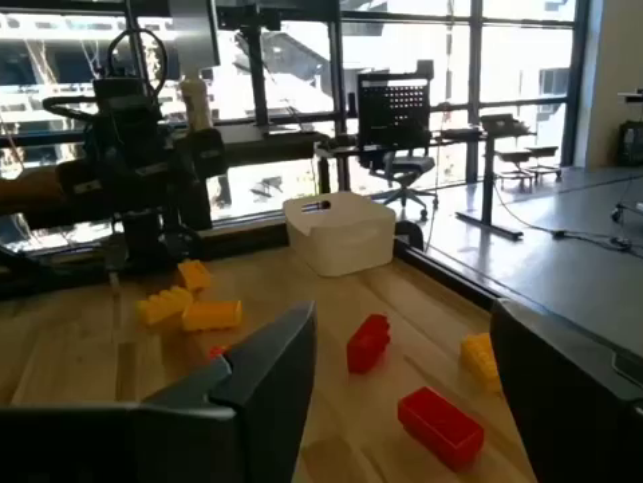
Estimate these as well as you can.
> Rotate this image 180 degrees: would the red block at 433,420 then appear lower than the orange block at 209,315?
No
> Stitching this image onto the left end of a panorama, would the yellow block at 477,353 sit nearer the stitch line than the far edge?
Yes
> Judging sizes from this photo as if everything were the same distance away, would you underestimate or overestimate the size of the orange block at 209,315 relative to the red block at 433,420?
Underestimate
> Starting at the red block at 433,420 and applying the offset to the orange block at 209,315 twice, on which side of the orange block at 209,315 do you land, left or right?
Left
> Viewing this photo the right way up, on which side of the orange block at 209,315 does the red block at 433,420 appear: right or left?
Right
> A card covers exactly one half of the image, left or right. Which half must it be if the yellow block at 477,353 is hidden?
Right
